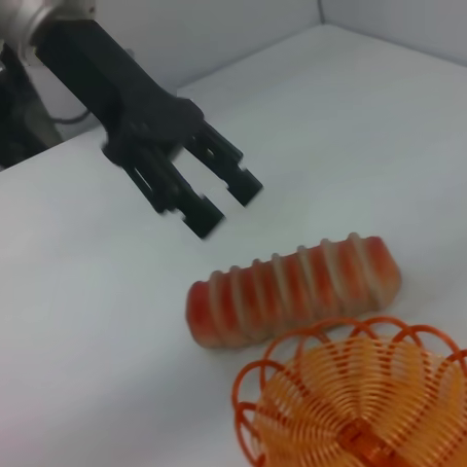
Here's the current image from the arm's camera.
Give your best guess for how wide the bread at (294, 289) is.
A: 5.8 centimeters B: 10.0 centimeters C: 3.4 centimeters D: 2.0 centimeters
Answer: A
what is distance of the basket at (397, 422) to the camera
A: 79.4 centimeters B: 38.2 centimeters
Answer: B
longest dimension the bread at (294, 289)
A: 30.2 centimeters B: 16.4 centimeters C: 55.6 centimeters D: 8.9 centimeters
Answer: B
